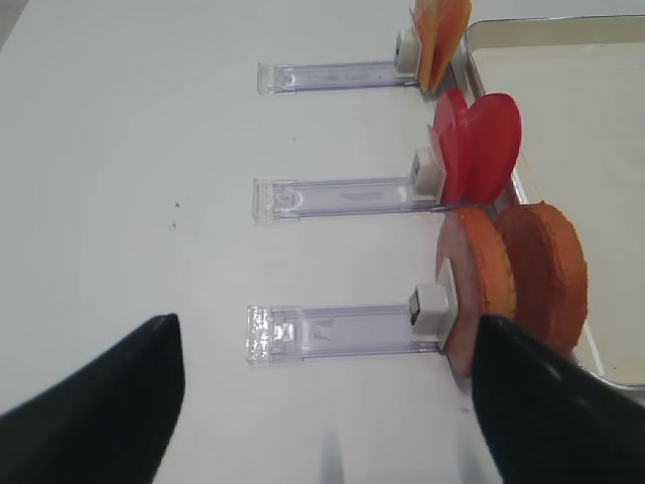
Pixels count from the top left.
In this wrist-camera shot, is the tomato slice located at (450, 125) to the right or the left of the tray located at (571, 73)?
left

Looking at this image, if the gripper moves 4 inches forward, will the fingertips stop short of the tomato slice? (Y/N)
Y

